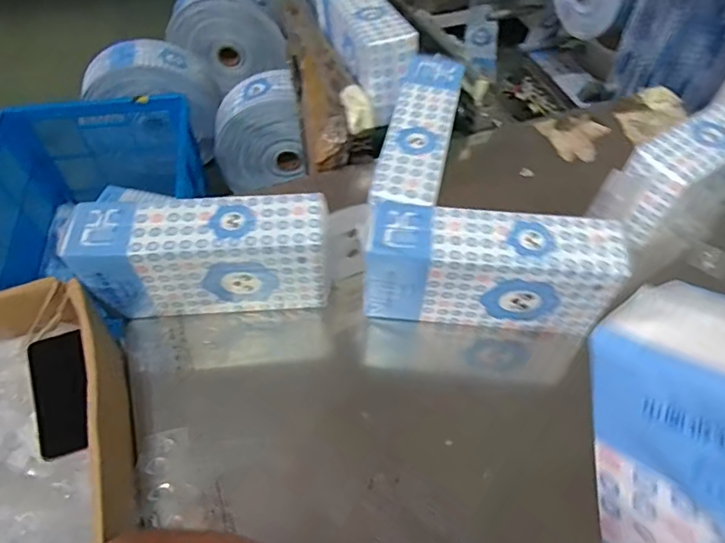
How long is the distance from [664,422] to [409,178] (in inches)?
19.96

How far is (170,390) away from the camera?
0.717m

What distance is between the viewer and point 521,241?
26.31 inches

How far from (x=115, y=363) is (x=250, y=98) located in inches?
47.27

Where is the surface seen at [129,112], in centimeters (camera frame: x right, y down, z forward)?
(-77.0, -52.5, 172.3)

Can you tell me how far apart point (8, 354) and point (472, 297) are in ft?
2.082

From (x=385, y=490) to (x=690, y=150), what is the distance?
2.120 ft

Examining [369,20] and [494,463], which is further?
[369,20]

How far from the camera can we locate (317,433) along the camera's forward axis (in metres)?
0.694

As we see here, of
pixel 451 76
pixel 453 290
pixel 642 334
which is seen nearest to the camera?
pixel 642 334

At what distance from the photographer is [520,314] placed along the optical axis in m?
0.731

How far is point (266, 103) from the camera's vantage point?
1.695m

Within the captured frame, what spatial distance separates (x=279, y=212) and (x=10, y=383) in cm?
41.4

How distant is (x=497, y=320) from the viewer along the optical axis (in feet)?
2.479

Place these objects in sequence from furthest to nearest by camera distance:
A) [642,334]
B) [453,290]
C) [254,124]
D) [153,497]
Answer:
[254,124] > [453,290] > [153,497] > [642,334]

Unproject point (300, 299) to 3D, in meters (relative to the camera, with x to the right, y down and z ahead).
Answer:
(-0.091, 0.042, 0.768)

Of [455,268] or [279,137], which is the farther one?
[279,137]

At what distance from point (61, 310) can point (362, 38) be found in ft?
2.119

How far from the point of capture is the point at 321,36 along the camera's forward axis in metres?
1.126

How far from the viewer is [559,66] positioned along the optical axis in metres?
2.136

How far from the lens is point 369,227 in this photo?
2.234ft

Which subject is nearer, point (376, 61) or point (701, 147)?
point (701, 147)

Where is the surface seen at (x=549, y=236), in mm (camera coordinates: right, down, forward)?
(240, -44, 670)
